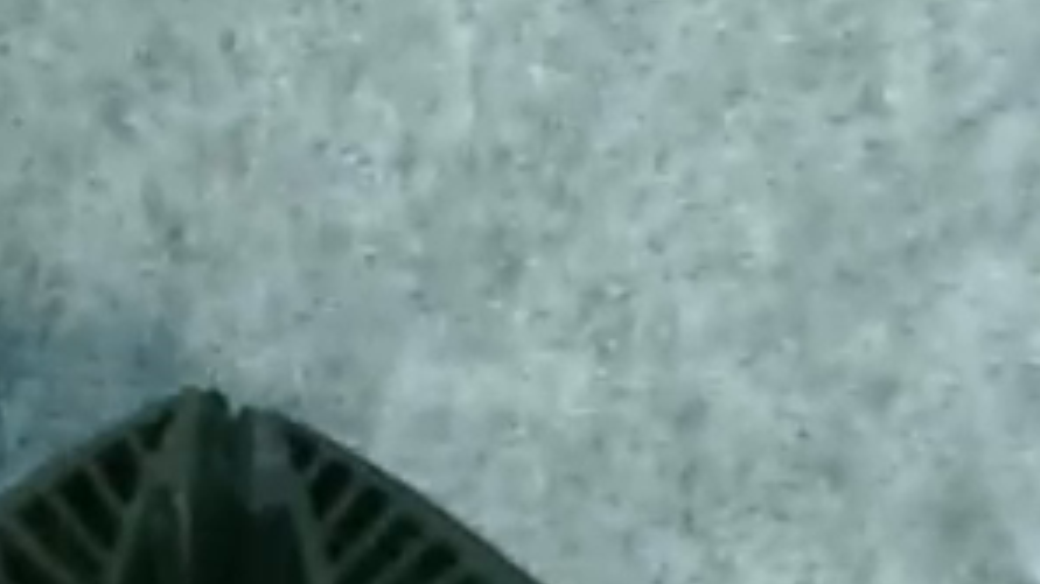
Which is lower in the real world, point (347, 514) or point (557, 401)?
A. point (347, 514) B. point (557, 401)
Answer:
B.
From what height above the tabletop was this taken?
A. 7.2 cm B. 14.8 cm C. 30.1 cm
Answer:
B.
